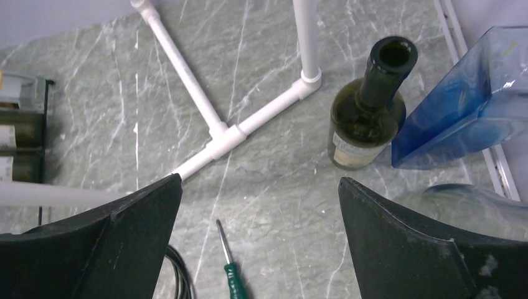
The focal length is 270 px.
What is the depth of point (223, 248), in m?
0.45
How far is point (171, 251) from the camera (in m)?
0.47
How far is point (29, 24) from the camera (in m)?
0.62
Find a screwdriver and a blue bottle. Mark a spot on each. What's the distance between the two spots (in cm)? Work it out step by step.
Screwdriver: pixel (233, 274), depth ≈ 42.8 cm
Blue bottle: pixel (470, 115), depth ≈ 20.5 cm
Difference in the image plane ≈ 30.8 cm
Depth difference = 42.8 - 20.5 = 22.3 cm
Total distance = √(difference in the image plane² + depth difference²) = √(30.8² + 22.3²) = 38.0 cm
